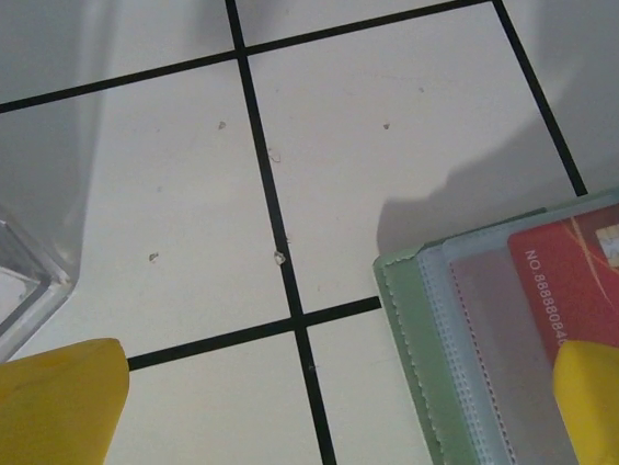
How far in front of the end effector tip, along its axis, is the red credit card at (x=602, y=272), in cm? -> 3.2
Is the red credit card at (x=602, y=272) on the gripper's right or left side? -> right
